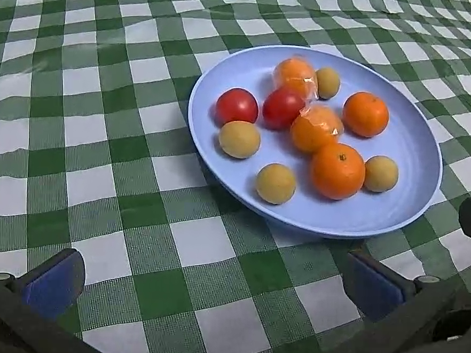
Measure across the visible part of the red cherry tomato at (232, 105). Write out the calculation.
Actual size ~ 3.1 cm
Edge pixels: (215, 107), (257, 104)
Size in the image = sqrt((257 - 215)**2 + (107 - 104)**2) = 42 px
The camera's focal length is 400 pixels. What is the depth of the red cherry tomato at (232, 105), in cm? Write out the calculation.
Distance = focal length * actual size / size in the image = 400 * 3.1 / 42 = 29.5 cm
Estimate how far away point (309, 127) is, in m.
0.27
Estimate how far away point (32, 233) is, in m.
0.22
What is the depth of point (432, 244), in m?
0.24
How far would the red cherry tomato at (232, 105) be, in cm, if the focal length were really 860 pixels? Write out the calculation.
Distance = focal length * actual size / size in the image = 860 * 3.1 / 42 = 63.5 cm
